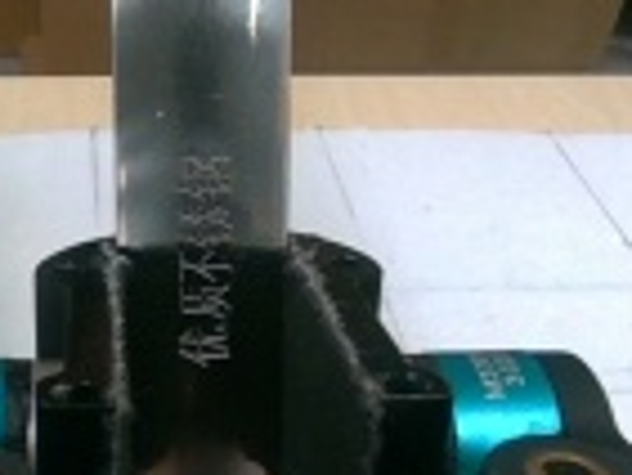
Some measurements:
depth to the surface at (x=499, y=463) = 2.9 in
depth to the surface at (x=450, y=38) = 79.5 in
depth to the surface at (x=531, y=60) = 82.9 in
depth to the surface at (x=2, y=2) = 68.3 in
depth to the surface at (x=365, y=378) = 3.2 in
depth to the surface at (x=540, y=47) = 82.4 in
